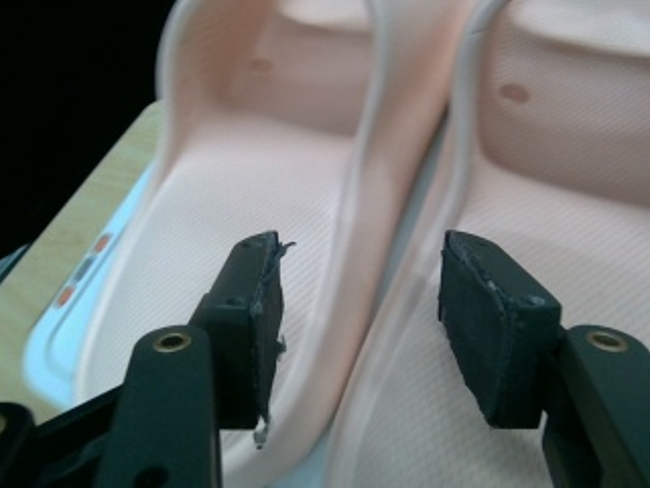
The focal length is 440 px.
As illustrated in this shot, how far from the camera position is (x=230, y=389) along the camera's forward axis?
0.077 metres

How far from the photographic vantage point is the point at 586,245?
0.450 feet

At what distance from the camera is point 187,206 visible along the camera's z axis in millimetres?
181

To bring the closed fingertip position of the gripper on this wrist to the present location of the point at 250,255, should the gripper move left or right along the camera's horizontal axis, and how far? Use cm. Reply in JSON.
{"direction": "left", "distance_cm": 2.4}

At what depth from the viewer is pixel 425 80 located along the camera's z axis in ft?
0.559

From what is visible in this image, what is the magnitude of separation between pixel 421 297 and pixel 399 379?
0.088 feet

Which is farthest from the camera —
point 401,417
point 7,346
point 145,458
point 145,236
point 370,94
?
point 7,346

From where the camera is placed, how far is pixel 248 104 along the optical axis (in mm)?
200

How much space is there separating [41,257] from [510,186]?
0.454 meters

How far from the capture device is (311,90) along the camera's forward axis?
19.5cm

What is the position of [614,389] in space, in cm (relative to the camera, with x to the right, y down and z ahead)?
(3.9, 1.9, 5.8)

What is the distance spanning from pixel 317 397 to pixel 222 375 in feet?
0.201

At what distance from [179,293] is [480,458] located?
114 millimetres

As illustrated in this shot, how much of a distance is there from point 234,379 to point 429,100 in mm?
139

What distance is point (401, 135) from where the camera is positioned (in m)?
0.164

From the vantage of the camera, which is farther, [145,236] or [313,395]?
[145,236]

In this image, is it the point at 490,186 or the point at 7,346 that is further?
the point at 7,346

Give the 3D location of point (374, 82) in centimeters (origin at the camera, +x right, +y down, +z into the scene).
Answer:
(1.7, -5.4, 14.7)

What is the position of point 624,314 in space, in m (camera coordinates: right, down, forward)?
(0.085, 0.020, 0.124)

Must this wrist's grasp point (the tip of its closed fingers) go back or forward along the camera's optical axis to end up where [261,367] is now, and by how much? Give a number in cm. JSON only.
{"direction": "back", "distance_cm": 3.5}

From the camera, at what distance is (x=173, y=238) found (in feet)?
0.574

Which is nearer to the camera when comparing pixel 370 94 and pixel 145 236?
pixel 370 94

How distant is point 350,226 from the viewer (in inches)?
5.73

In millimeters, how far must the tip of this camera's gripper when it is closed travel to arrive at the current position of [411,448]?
53

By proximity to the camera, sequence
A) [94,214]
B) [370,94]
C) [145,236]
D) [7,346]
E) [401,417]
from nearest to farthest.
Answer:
[401,417]
[370,94]
[145,236]
[7,346]
[94,214]

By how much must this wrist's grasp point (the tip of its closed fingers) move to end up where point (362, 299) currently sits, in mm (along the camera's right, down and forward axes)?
(3, 12, 34)

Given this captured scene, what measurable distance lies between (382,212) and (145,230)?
0.317ft
